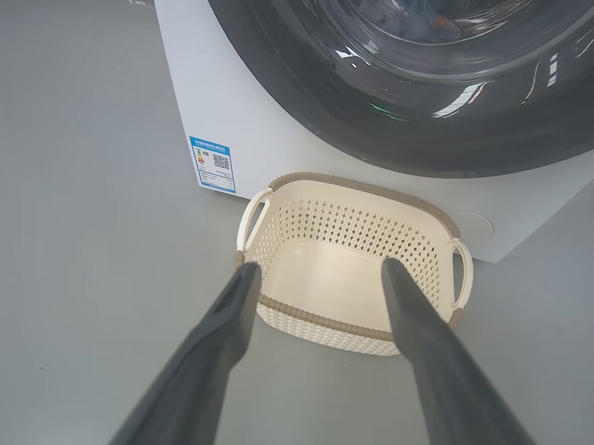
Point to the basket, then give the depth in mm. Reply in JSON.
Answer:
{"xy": [360, 186], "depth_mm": 471}

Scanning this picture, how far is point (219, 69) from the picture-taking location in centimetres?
38.8

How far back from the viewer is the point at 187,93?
43.0 centimetres

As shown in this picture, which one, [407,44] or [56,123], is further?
[56,123]

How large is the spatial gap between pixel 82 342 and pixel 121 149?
14.80 inches

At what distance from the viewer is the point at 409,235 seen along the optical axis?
0.488 m

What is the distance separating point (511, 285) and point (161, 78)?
914 millimetres

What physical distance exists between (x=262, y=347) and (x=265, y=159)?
0.921ft

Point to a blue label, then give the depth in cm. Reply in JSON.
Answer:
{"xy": [213, 164], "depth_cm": 52.8}

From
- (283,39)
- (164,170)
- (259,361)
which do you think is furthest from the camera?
(164,170)

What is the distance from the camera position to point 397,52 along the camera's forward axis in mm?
315

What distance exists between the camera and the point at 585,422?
38.6cm

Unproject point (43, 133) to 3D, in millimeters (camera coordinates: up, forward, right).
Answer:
(178, 639, -507)

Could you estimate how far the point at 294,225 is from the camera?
1.730ft

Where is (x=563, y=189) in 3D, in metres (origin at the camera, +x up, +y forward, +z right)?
(0.047, 0.386, 0.379)

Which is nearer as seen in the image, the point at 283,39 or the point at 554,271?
the point at 283,39

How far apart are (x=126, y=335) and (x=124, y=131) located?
1.417ft

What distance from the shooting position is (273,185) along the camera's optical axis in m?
0.444

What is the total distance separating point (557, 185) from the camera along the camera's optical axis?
38.5cm
